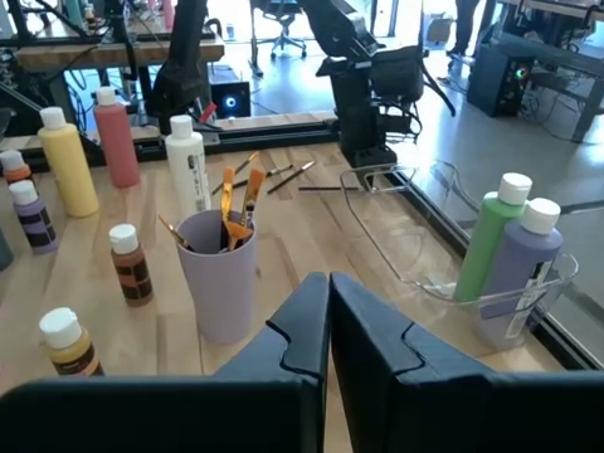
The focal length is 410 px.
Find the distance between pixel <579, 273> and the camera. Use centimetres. About 178.4 cm
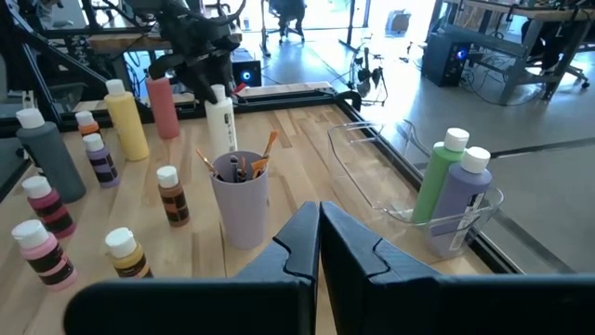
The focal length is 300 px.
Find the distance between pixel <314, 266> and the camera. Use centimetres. About 6.5 cm
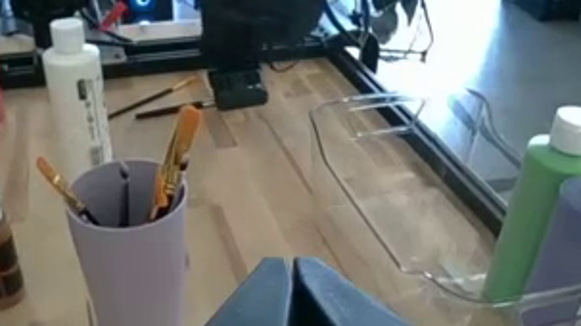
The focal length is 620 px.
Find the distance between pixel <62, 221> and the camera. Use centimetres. About 55.3 cm
